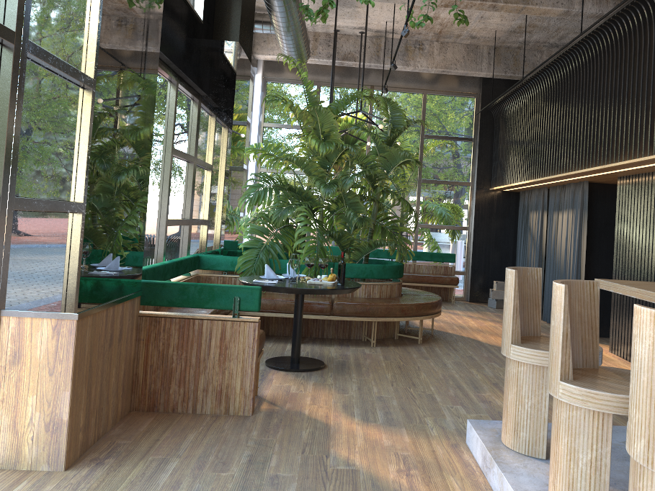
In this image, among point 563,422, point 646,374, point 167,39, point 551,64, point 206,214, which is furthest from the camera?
point 551,64

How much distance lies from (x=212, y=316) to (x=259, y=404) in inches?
29.6

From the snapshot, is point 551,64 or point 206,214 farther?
point 551,64

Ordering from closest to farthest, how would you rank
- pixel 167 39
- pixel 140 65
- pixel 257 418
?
pixel 140 65
pixel 257 418
pixel 167 39

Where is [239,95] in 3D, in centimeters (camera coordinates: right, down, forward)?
(-104, -178, 758)

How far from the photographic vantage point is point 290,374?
552 cm

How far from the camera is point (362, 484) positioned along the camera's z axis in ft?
10.9

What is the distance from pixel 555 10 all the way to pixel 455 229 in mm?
4938

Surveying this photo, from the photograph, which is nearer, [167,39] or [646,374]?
[646,374]

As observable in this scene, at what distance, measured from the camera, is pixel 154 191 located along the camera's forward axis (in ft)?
19.8

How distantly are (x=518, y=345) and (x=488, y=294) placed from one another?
8.14 meters

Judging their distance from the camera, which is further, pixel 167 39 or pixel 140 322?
pixel 167 39

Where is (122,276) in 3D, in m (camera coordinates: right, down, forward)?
(-1.22, 0.18, 3.99)

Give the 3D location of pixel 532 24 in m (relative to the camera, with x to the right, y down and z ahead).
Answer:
(3.08, -3.32, 9.20)

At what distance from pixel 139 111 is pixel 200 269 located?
341 centimetres

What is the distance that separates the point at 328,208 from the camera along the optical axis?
7.87 metres

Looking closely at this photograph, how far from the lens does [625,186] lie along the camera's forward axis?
6953 mm

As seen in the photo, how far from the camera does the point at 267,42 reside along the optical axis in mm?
10571

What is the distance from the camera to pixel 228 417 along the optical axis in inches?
171

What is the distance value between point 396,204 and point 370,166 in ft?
2.03

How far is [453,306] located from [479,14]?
15.4 ft

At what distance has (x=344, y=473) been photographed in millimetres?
3467

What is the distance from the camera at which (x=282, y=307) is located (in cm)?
674
